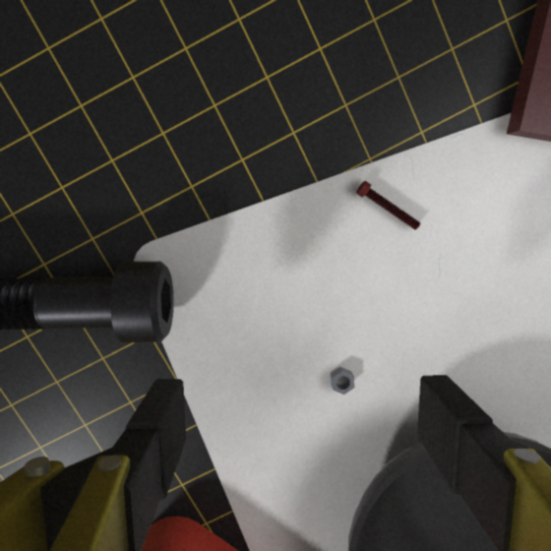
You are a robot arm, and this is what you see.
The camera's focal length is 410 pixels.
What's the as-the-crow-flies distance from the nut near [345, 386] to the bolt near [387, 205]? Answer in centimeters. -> 7.9
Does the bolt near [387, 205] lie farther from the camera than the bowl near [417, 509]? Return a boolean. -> false
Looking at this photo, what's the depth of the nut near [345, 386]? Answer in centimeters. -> 18.1
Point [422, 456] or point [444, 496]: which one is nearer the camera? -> point [422, 456]
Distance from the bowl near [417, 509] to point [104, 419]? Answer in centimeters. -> 14.9
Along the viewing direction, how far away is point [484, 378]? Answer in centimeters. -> 18.5
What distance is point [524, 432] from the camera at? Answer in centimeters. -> 19.1
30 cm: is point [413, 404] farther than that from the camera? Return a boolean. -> false
